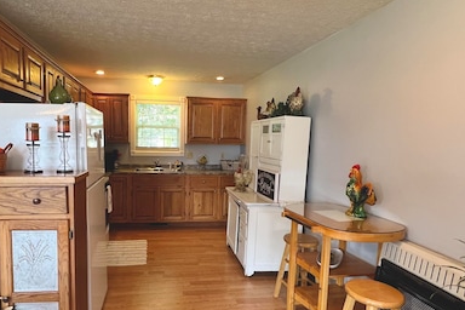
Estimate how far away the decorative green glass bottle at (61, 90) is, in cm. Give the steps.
Endpoints: (60, 76), (60, 104)
True size: about 18.9 cm
Size in the image = 104 - 76 = 28 px
Focal length: about 310 px
Depth = focal length * true size / size in the image = 310 * 18.9 / 28 = 209.2 cm
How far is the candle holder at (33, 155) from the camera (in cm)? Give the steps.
Endpoints: (31, 142), (33, 173)
True size: about 20.1 cm
Size in the image = sqrt((33 - 31)^2 + (173 - 142)^2) = 31 px
Depth = focal length * true size / size in the image = 310 * 20.1 / 31 = 201.0 cm
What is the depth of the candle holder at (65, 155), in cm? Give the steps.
Endpoints: (65, 133), (65, 173)
True size: about 25.7 cm
Size in the image = 173 - 133 = 40 px
Depth = focal length * true size / size in the image = 310 * 25.7 / 40 = 199.2 cm
